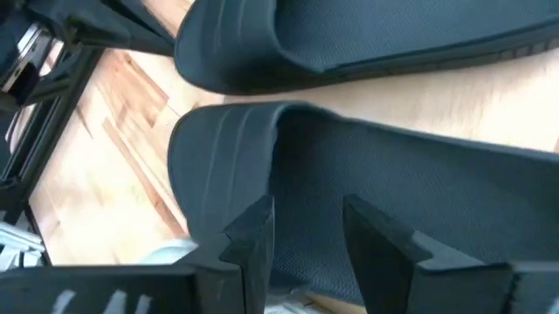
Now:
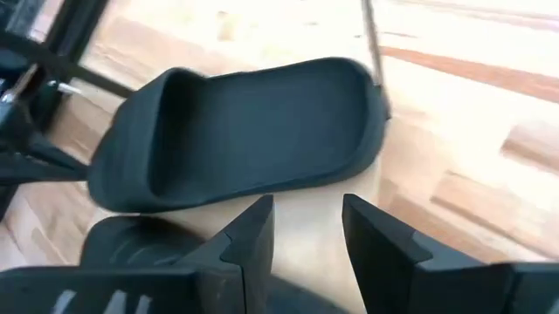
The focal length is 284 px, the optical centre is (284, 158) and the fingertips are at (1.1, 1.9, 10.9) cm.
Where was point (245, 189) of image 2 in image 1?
[389, 54]
